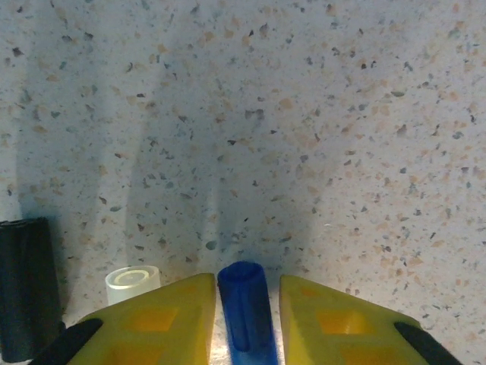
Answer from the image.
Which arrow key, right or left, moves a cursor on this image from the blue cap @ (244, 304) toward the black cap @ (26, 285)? left
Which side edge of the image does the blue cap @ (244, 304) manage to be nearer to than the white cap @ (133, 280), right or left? right
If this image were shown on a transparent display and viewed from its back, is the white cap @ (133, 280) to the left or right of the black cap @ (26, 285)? left
